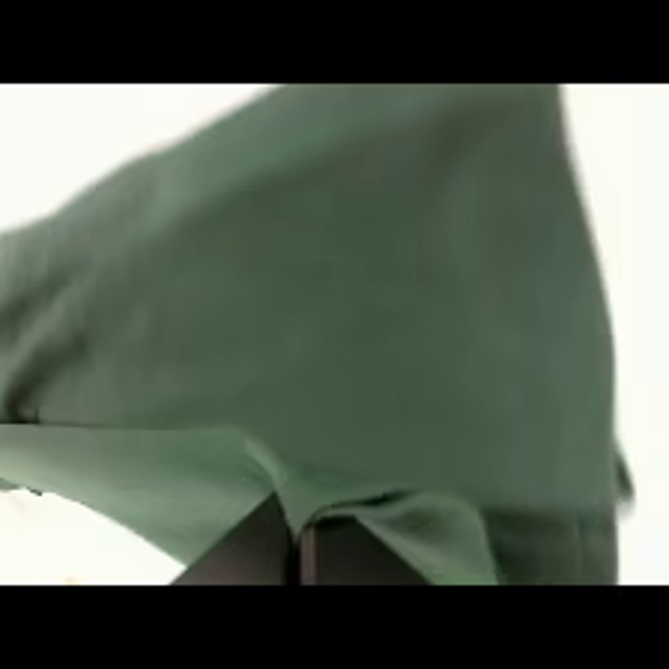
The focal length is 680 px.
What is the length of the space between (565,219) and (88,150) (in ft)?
0.858

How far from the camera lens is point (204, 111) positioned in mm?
292

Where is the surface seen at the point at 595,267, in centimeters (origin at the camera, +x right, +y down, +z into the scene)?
(8.9, -3.1, 20.0)

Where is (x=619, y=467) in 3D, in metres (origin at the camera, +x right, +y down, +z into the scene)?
(0.104, 0.030, 0.217)

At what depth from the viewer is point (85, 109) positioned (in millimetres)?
356

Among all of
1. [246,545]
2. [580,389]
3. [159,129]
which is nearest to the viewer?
[246,545]

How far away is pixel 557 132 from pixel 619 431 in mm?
92

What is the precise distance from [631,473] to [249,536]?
13.1 centimetres

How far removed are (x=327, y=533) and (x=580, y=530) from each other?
0.120 metres

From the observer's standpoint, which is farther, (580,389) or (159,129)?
(159,129)

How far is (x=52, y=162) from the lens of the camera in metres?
0.393

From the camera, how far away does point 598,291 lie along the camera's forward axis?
0.202 meters

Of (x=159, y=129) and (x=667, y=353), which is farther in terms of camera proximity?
(x=159, y=129)

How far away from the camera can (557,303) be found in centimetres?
21.2

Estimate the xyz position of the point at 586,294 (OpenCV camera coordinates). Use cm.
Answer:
(8.9, -2.3, 20.5)

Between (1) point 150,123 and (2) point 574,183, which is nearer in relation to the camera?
(2) point 574,183

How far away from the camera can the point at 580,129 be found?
190 millimetres

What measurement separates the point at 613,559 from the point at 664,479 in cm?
3.9

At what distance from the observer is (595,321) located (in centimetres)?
20.6

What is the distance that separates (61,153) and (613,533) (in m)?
0.333

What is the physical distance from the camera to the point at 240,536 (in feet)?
0.518

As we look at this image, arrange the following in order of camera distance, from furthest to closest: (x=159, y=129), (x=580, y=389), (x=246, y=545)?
(x=159, y=129) > (x=580, y=389) > (x=246, y=545)

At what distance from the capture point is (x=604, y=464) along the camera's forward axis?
220 millimetres
